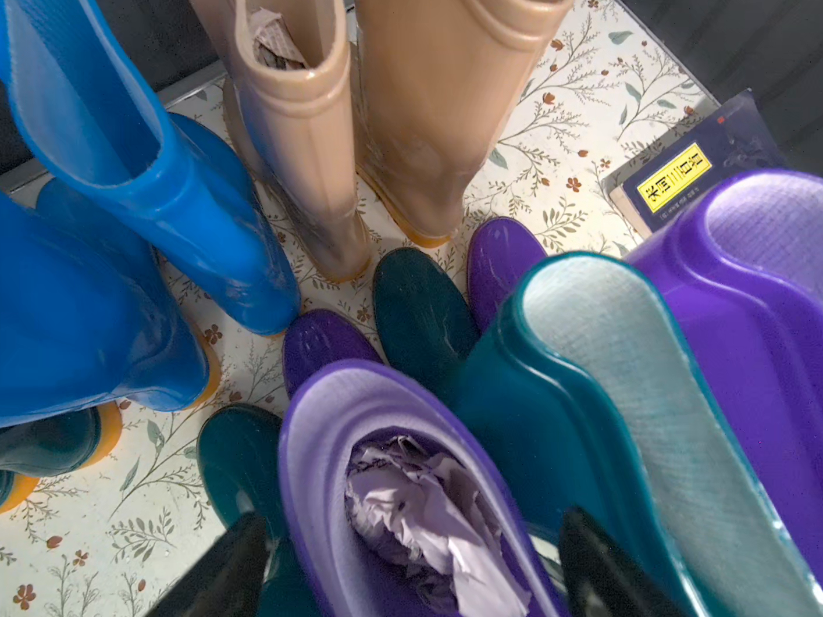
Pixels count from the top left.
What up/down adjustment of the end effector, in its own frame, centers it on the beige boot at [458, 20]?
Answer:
Shift 114 mm up.
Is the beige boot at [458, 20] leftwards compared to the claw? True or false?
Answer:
false
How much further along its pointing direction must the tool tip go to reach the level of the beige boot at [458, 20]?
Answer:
Still 135 mm.
